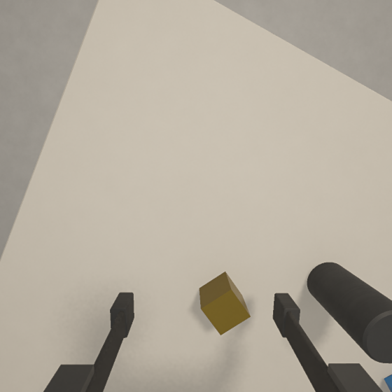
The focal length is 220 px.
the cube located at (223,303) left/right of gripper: right
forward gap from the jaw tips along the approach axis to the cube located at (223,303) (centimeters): 1.2
